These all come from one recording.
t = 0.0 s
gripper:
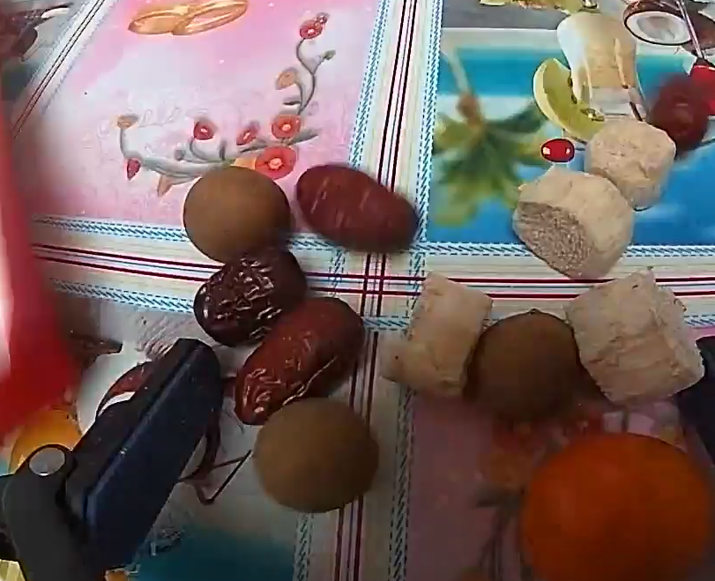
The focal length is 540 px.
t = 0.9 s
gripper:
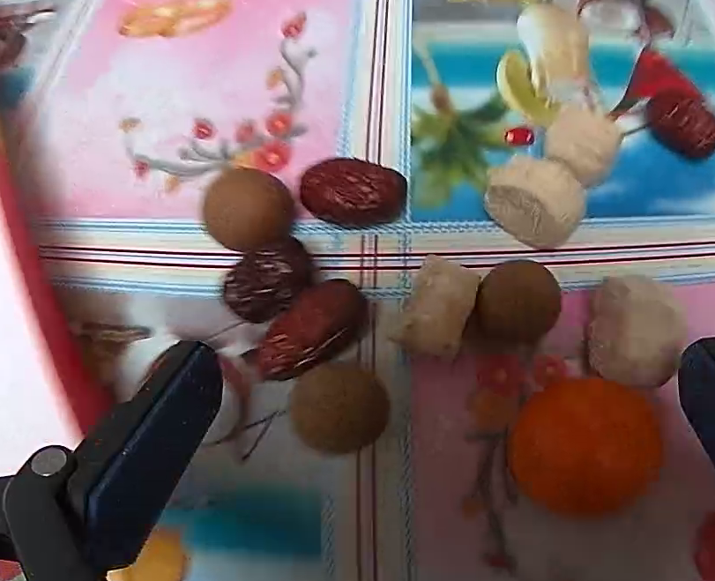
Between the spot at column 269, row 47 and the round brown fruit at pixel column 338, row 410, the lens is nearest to the round brown fruit at pixel column 338, row 410.
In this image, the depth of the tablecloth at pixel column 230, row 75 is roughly 181 millimetres.
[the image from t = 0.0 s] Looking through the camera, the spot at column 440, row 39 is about 161 millimetres away.
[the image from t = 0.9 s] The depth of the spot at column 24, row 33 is 209 millimetres.
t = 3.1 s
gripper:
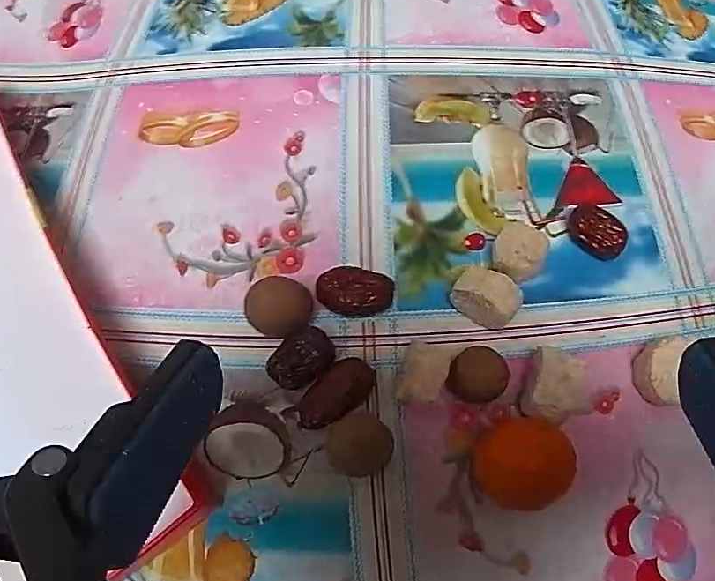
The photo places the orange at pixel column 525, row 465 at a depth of 169 millimetres.
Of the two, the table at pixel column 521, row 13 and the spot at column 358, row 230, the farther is the table at pixel column 521, row 13.
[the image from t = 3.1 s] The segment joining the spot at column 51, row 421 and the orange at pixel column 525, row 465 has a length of 181 millimetres.
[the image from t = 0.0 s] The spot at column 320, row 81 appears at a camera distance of 159 millimetres.
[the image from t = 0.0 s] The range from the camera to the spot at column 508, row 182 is 134 millimetres.
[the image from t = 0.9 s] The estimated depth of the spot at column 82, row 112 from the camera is 185 millimetres.
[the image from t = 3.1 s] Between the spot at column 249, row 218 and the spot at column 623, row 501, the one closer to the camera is the spot at column 623, row 501.
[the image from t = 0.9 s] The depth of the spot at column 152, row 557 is 128 millimetres.
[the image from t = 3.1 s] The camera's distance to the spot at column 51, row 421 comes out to 194 millimetres.
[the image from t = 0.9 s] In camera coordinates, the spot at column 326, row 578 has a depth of 123 millimetres.
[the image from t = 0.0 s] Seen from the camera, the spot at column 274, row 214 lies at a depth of 124 millimetres.
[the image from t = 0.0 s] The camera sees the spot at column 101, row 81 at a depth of 177 millimetres.
